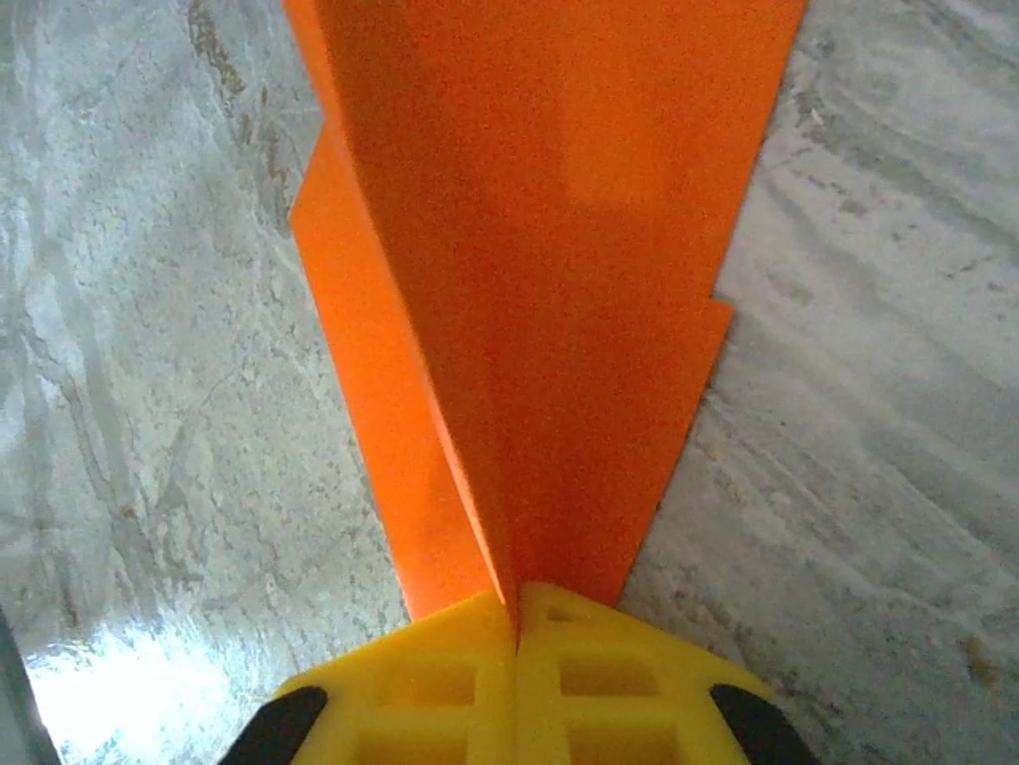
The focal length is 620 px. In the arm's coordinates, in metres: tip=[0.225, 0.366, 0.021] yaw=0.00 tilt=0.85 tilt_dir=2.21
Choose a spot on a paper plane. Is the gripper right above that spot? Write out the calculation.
Paper plane: pixel (558, 241)
Where the gripper would land: (535, 614)
Error right in the image ≈ 0.011 m
Error up in the image ≈ 0.057 m
Image right, in the arm's axes = (cos(yaw), sin(yaw)) = (cos(0.00), sin(0.00)) = (1.000, 0.000)
Image up, in the arm's axes = (-sin(yaw), cos(yaw)) = (0.000, 1.000)
Move = error right × image right + error up × image up = 0.011 × (1.000, 0.000) + 0.057 × (0.000, 1.000) = (0.011, 0.057) m
Goal = tip + move = (0.225, 0.366) + (0.011, 0.057) = (0.236, 0.423) m
Length of the move = √(0.011² + 0.057²) = 0.058 m
Lined up (within 0.02 m)? 0.058 ≥ 0.02, so no
